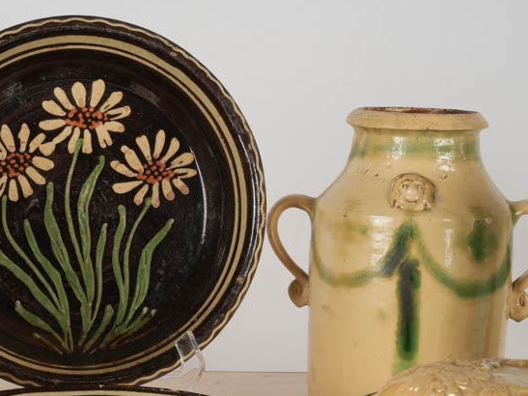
Query: Is the distance from the camera to the point at (x=371, y=45) smaller than the distance from the camera to the jar handle located at (x=281, y=251)? Write 1 for yes and 0 for no.
Result: 0
Query: Find out if the jar rim located at (x=417, y=119) is farther than 10 feet from the camera
Write 1 for yes and 0 for no.
Result: 0
Query: Is the separation between the point at (x=14, y=265) and the camera under 13 feet? Write 1 for yes and 0 for no.
Result: 1
